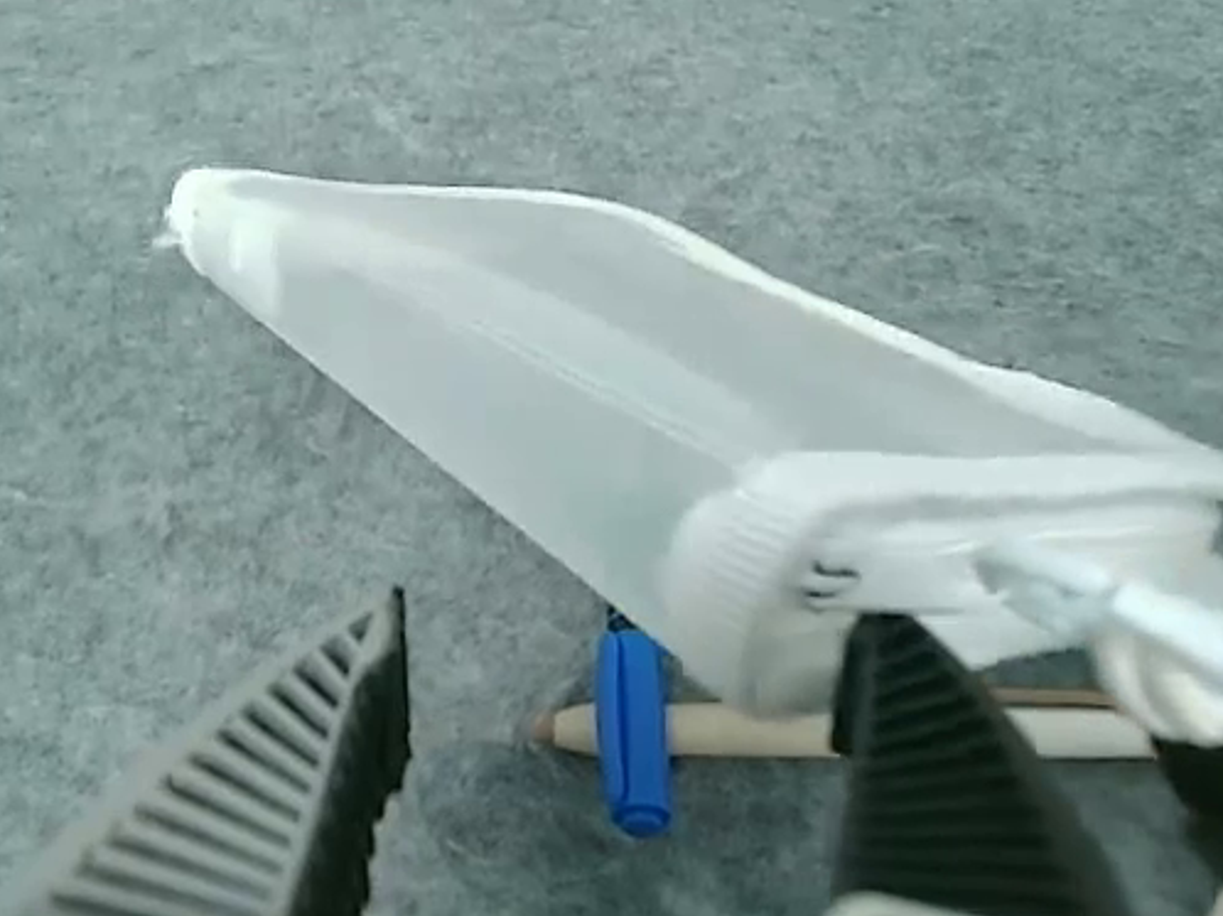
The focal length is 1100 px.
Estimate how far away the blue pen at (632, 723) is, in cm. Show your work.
Physical size ~ 1.3 cm
Opposite edges: (598, 726), (664, 722)
Apparent size = sqrt((664 - 598)**2 + (726 - 722)**2) = 66 px
Distance from the camera = focal length * physical size / apparent size = 1100 * 1.3 / 66 = 21.7 cm
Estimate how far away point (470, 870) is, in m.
0.204
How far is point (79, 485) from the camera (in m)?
0.273
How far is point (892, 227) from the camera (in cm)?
29.7
